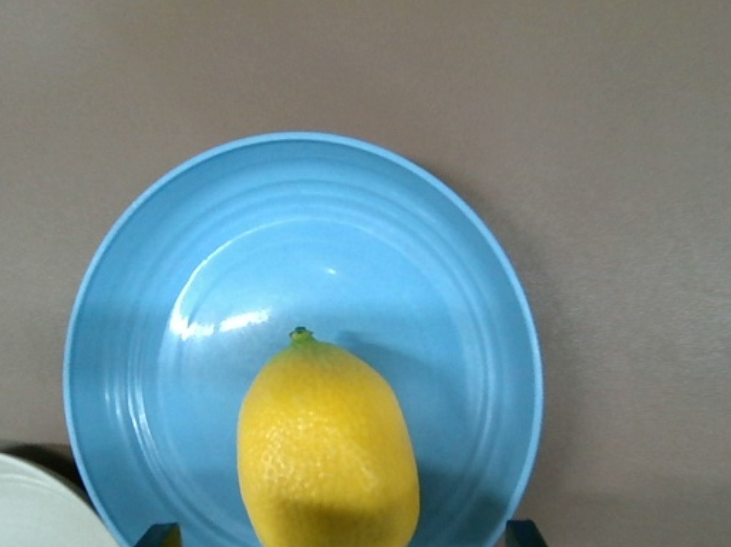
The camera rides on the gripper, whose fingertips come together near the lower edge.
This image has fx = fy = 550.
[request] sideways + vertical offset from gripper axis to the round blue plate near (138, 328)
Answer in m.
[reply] Left by 0.096 metres, up by 0.050 metres
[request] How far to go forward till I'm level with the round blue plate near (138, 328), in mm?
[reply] Around 86 millimetres
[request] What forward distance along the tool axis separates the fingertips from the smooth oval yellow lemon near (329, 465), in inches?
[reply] Around 0.4 inches
